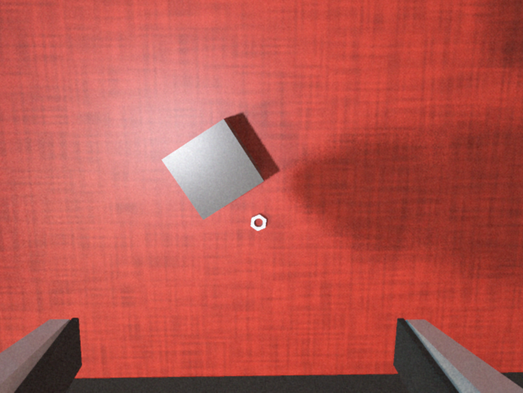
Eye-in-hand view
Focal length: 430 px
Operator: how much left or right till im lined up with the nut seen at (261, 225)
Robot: Maybe 1.8 cm right.
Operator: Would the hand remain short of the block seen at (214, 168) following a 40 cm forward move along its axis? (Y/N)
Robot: N
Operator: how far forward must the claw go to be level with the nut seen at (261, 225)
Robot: That'd be 26.5 cm.
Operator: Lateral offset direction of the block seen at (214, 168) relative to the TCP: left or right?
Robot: That's left.
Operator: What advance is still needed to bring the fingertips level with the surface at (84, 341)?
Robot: The surface at (84, 341): 26.9 cm.
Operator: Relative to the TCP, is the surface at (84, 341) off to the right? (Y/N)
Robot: N
